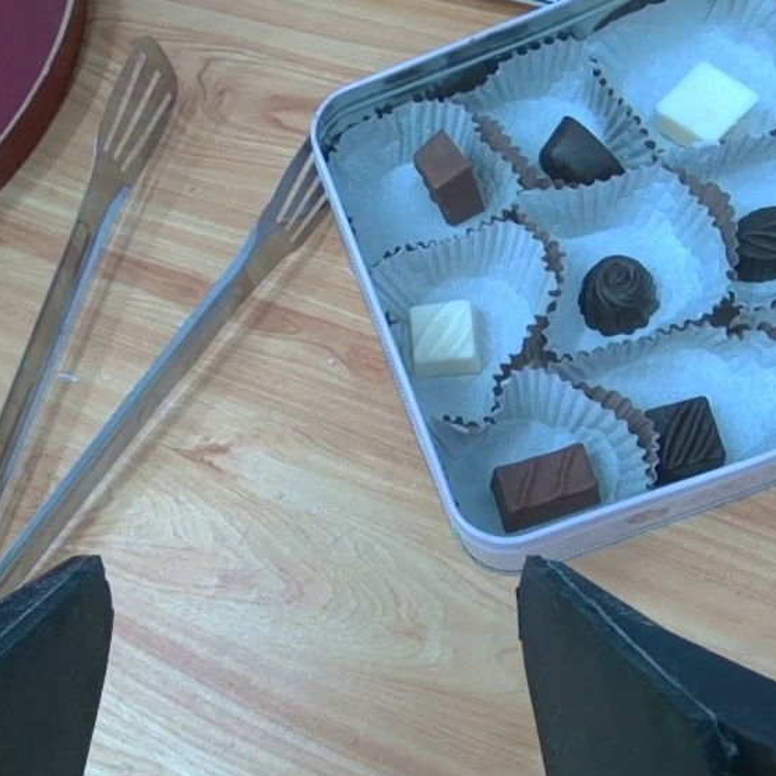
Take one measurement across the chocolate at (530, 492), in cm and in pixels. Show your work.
Real size ≈ 3.5 cm
Opposite edges: (496, 503), (593, 472)
Size in the image = √((593 - 496)² + (503 - 472)²) = 102 px
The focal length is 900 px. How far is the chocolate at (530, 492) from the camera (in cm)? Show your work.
Distance from the camera = focal length · real size / size in the image = 900 · 3.5 / 102 = 30.9 cm
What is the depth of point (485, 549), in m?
0.286
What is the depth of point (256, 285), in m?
0.374
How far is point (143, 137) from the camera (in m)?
0.412
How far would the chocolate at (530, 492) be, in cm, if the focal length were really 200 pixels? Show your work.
Distance from the camera = focal length · real size / size in the image = 200 · 3.5 / 102 = 6.9 cm
